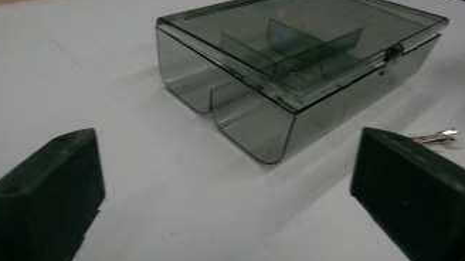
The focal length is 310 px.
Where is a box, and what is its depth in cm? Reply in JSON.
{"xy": [319, 68], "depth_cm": 26.5}
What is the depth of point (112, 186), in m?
0.168
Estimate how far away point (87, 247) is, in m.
0.143
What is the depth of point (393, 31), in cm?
25.9
